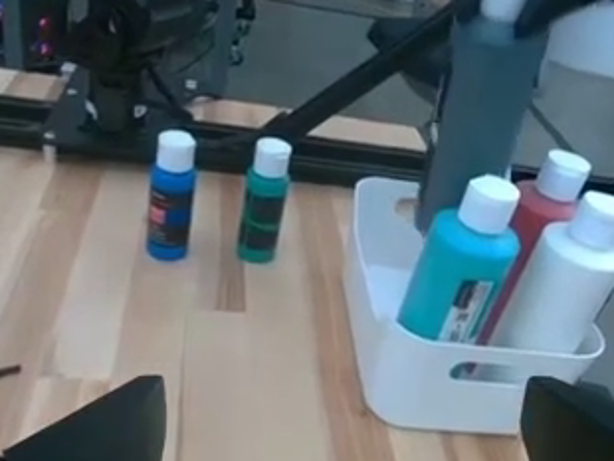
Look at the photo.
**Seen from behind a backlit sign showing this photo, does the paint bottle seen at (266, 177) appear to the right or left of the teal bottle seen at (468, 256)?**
Right.

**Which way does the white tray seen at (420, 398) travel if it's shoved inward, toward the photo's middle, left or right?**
Left.

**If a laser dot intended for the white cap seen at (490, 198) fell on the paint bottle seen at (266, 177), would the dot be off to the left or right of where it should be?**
Left.

